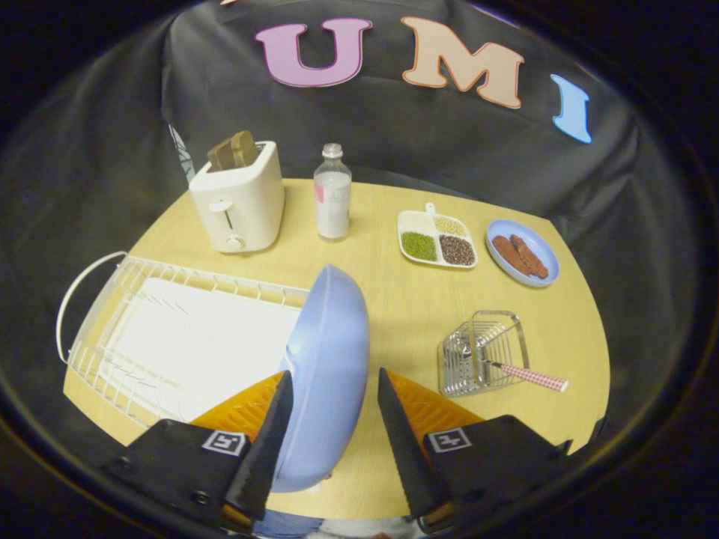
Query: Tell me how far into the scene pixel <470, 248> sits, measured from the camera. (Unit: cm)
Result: 45.3 cm.
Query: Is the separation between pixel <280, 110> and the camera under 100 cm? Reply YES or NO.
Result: YES.
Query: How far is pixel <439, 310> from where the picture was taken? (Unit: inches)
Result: 14.5 in.
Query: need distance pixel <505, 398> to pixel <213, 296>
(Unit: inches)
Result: 19.2 in.
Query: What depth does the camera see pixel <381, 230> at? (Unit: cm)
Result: 49.4 cm.
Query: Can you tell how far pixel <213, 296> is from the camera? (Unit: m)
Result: 0.338 m.
